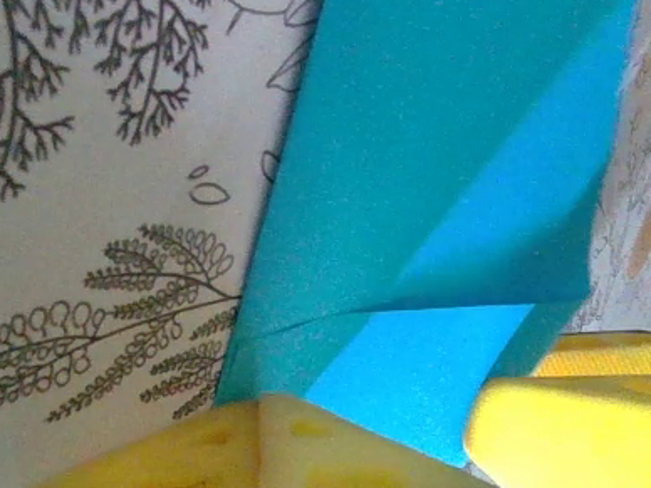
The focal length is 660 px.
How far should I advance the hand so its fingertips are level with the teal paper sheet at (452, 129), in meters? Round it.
0.03
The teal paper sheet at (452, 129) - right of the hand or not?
Yes.
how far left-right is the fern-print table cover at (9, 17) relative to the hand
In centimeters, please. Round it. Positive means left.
2
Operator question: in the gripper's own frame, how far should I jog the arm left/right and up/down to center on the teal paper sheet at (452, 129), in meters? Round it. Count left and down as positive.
-0.03, -0.04
